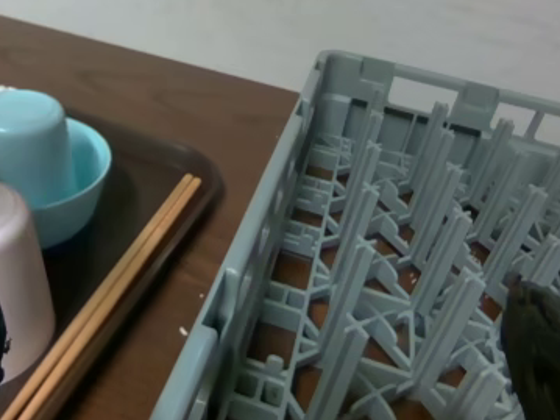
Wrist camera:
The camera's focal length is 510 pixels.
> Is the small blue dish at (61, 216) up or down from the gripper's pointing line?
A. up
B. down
B
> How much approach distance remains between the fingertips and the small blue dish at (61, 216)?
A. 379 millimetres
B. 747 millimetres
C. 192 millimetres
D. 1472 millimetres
C
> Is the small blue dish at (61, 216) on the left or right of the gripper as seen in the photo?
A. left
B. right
A
